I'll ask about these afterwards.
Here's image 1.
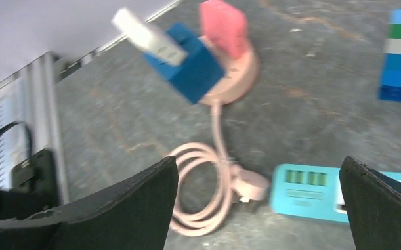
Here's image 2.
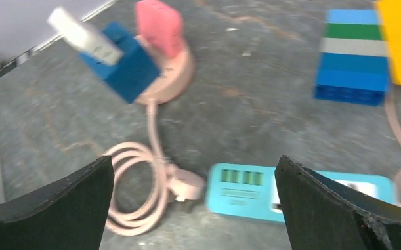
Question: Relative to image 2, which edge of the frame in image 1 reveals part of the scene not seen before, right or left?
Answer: left

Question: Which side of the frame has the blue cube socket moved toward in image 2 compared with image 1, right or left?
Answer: left

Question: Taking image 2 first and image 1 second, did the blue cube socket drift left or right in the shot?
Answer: right

